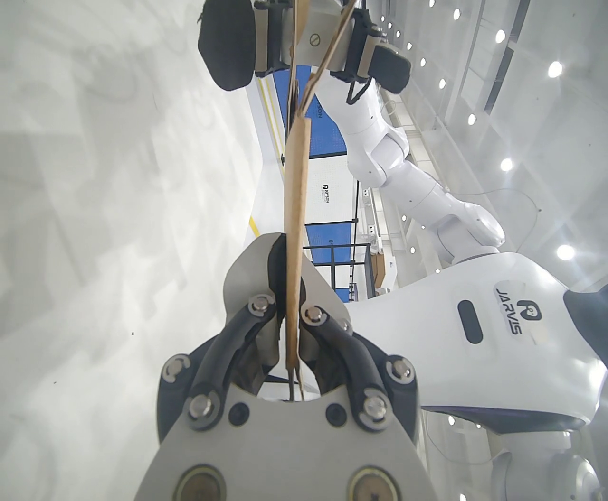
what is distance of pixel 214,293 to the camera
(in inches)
14.4 in
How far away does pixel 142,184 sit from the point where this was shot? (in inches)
8.8 in
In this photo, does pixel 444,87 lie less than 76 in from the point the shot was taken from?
no
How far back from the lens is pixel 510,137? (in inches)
129.5 in
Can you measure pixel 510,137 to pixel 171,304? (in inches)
199.1 in
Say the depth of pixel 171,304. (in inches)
10.3 in
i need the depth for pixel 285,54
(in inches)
7.0 in
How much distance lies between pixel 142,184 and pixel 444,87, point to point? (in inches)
249.4 in
